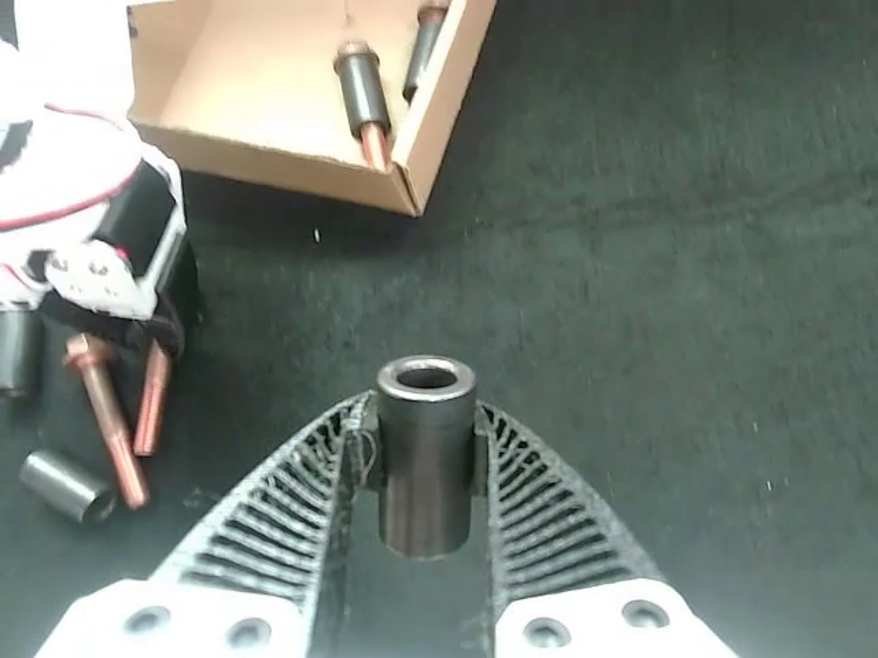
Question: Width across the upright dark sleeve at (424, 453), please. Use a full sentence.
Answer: To grasp the upright dark sleeve at (424, 453), the gripper must open about 1.9 cm.

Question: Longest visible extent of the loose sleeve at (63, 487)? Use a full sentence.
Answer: Measured end to end, the loose sleeve at (63, 487) is approximately 3.8 cm.

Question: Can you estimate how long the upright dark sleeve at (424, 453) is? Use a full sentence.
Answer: Physically, the upright dark sleeve at (424, 453) is about 4.2 cm in length.

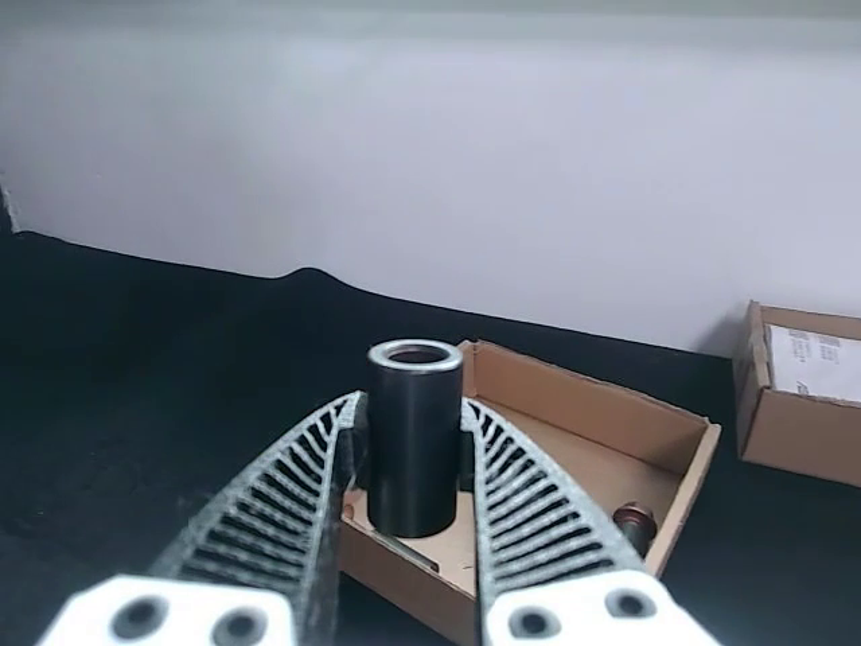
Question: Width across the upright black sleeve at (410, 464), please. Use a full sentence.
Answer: To grasp the upright black sleeve at (410, 464), the gripper must open about 1.9 cm.

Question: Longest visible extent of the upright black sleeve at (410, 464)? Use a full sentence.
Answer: Measured end to end, the upright black sleeve at (410, 464) is approximately 4.1 cm.

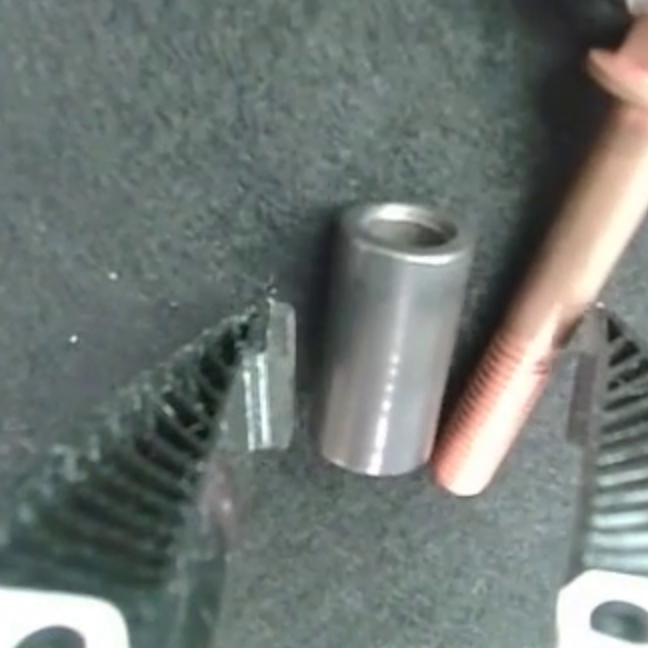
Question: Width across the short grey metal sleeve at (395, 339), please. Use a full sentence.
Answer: To grasp the short grey metal sleeve at (395, 339), the gripper must open about 1.9 cm.

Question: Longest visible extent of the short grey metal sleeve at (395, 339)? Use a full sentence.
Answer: Measured end to end, the short grey metal sleeve at (395, 339) is approximately 4.1 cm.

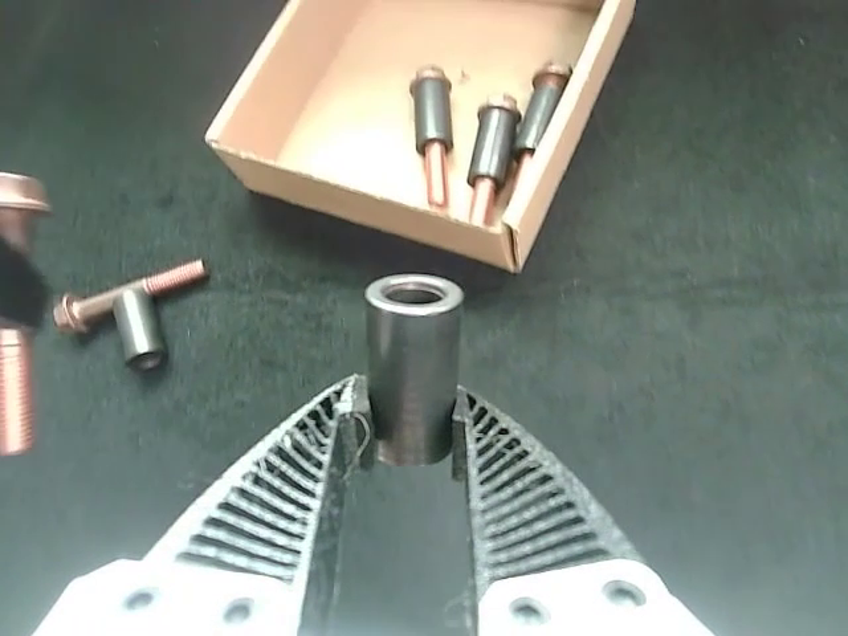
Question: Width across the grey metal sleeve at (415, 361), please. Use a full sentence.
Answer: To grasp the grey metal sleeve at (415, 361), the gripper must open about 1.8 cm.

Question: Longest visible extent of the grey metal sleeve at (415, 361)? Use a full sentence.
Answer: Measured end to end, the grey metal sleeve at (415, 361) is approximately 4.0 cm.

